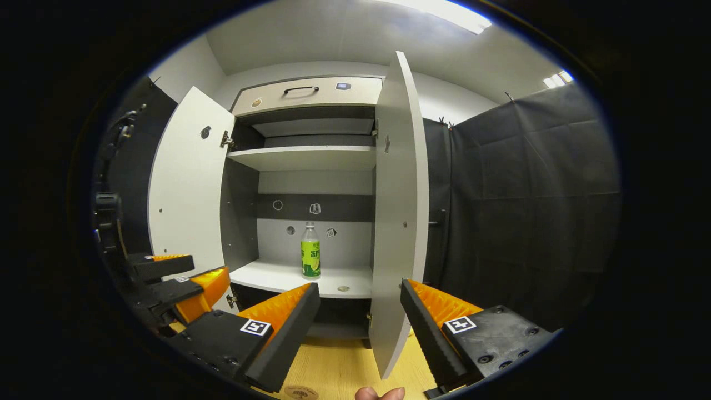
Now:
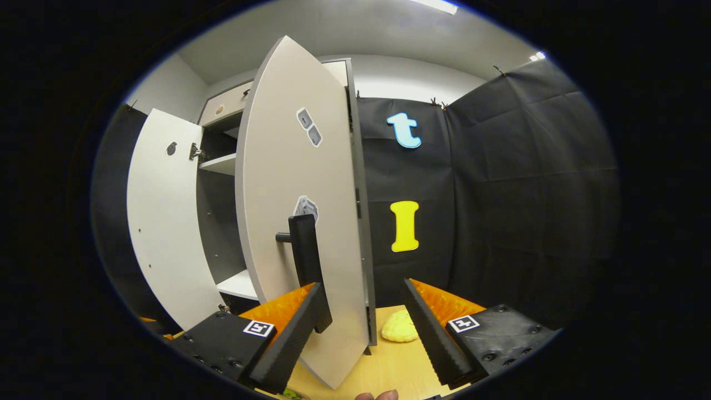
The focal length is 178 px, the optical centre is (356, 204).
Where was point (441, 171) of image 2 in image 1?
[440, 187]
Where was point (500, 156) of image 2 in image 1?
[496, 178]
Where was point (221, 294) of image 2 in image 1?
[230, 284]
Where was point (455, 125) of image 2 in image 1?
[458, 146]
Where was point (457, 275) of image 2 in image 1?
[445, 283]
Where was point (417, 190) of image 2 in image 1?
hidden
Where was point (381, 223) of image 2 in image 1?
hidden
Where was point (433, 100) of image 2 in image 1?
[441, 119]
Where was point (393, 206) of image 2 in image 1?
hidden
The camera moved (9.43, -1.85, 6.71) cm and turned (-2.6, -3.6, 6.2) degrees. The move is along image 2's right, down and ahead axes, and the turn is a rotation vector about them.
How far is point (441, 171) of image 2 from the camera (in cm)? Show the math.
Same point in image 1: (440, 187)
Lens distortion: too large to triangulate
Estimated depth: about 100.4 cm
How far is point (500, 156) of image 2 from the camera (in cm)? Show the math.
Same point in image 1: (496, 178)
Lens distortion: too large to triangulate
Estimated depth: about 63.3 cm
